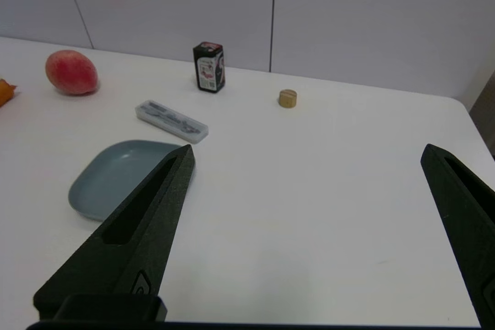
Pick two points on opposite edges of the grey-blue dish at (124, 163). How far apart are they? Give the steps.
Actual span: about 12.7 cm
Opposite edges: (76, 211), (148, 141)
Apparent span = sqrt((148 - 76)^2 + (211 - 141)^2) = 100 px
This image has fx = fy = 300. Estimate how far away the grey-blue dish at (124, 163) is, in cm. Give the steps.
Distance from the camera = focal length * actual span / apparent span = 300 * 12.7 / 100 = 38.1 cm
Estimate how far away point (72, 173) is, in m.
0.397
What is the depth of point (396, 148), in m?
0.482
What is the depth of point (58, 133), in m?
0.453
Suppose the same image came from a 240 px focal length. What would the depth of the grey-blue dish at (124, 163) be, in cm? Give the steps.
Distance from the camera = focal length * actual span / apparent span = 240 * 12.7 / 100 = 30.5 cm
